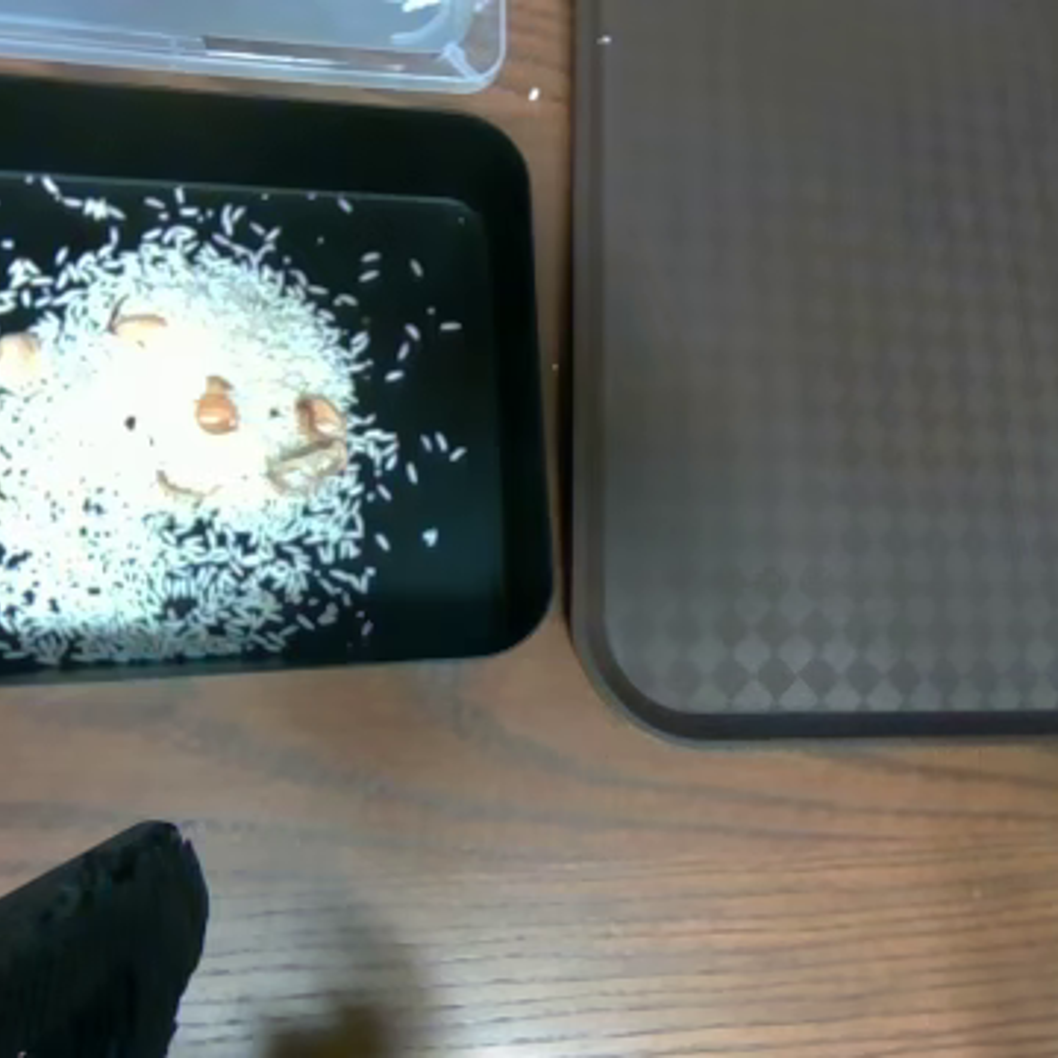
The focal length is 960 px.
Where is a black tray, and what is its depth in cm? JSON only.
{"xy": [483, 574], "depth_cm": 33.3}
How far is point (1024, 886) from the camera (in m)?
0.363
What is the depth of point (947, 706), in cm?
36.8
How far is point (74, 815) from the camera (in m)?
0.289
